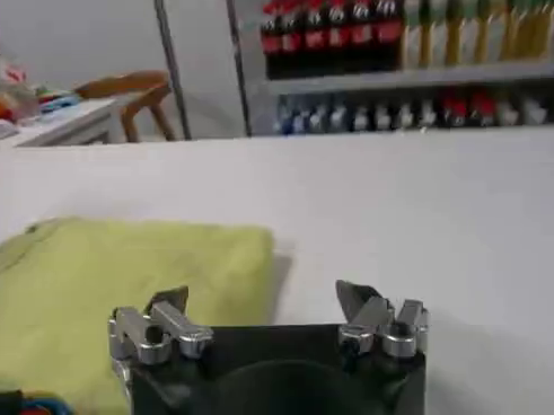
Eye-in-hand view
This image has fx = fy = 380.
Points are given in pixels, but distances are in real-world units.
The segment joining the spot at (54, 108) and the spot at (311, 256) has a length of 108 cm.
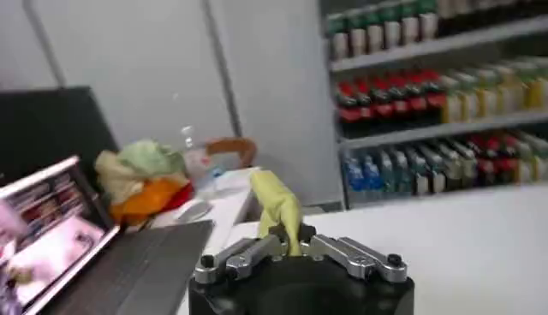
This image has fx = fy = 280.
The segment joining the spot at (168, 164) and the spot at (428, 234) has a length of 72 cm.
